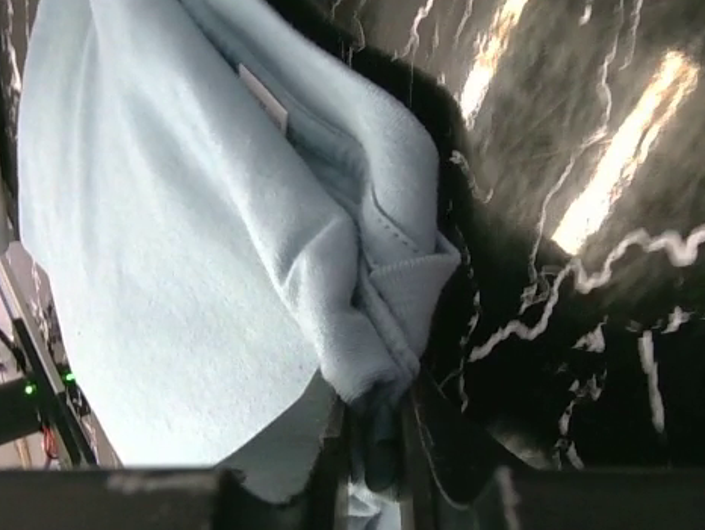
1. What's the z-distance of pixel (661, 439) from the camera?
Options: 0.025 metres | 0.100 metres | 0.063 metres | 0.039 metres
0.100 metres
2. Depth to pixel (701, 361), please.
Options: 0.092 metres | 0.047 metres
0.092 metres
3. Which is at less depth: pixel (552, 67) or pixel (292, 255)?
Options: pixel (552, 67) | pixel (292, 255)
pixel (552, 67)
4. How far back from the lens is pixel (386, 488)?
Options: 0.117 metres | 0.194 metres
0.117 metres
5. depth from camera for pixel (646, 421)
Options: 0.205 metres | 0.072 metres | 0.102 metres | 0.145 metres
0.102 metres
